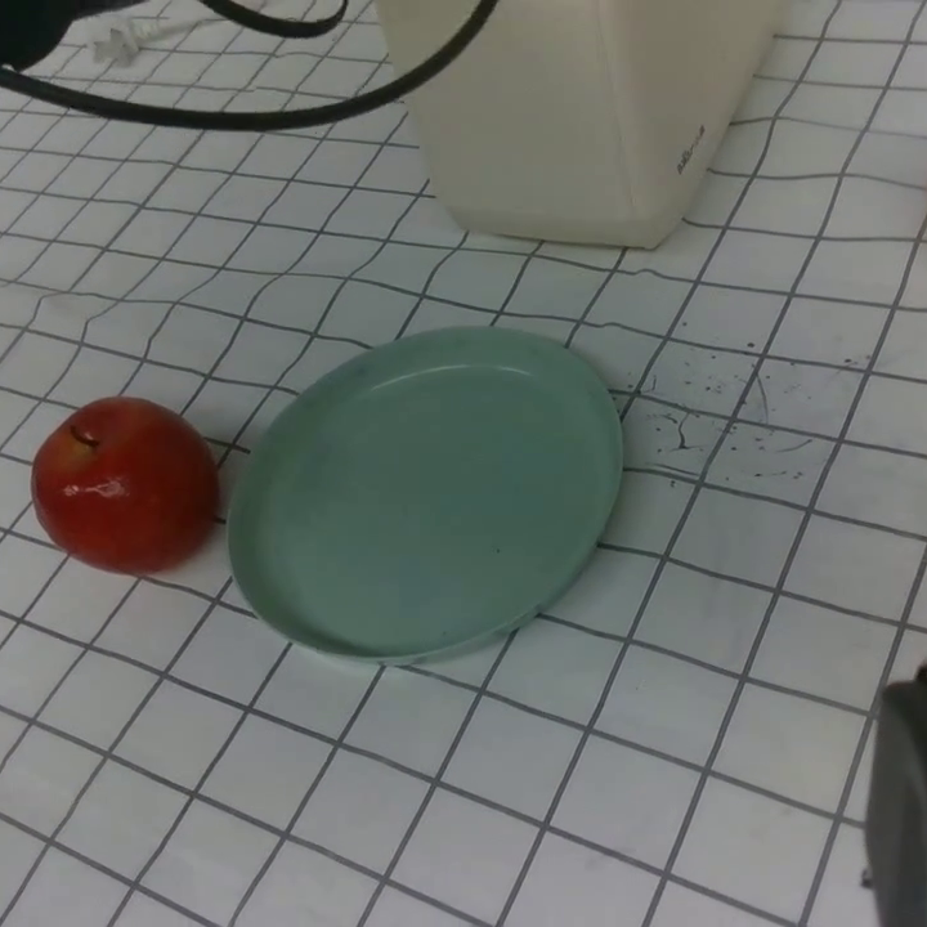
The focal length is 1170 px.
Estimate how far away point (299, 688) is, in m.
0.496
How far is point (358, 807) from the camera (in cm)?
45.4
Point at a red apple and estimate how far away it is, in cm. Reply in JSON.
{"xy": [124, 474], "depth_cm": 52.0}
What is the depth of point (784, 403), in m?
0.518
